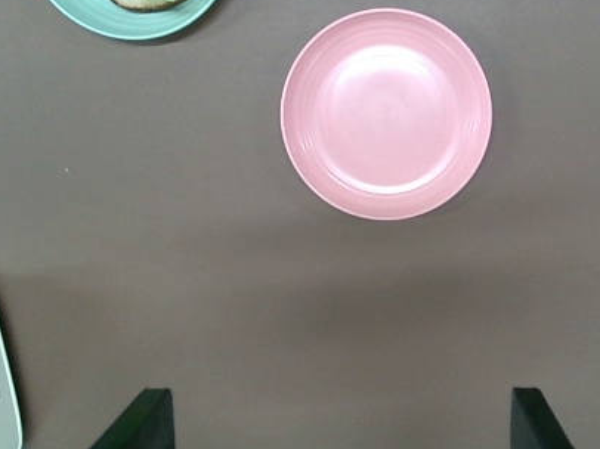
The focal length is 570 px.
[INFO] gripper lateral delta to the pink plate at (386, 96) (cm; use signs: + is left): -1.6
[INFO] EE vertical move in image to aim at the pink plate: up
